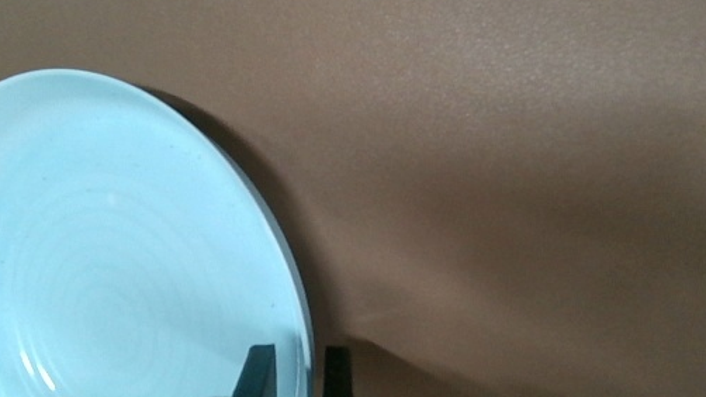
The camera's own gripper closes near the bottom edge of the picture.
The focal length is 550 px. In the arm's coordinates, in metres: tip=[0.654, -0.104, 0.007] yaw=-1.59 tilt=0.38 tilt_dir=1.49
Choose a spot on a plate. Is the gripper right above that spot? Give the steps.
Plate: pixel (97, 266)
Going straight down, the gripper lands at: (301, 382)
Gap right in the image ≈ -0.082 m
Gap up in the image ≈ 0.028 m
Image right, in the arm's axes = (cos(yaw), sin(yaw)) = (cos(-1.59), sin(-1.59)) = (-0.019, -1.000)
Image up, in the arm's axes = (-sin(yaw), cos(yaw)) = (1.000, -0.019)
Move = gap right × image right + gap up × image up = -0.082 × (-0.019, -1.000) + 0.028 × (1.000, -0.019) = (0.030, 0.081) m
Goal = tip + move = (0.654, -0.104) + (0.030, 0.081) = (0.684, -0.023) m
Distance to move = √(0.030² + 0.081²) = 0.086 m
Lined up (within 0.02 m)? 0.086 ≥ 0.02, so no
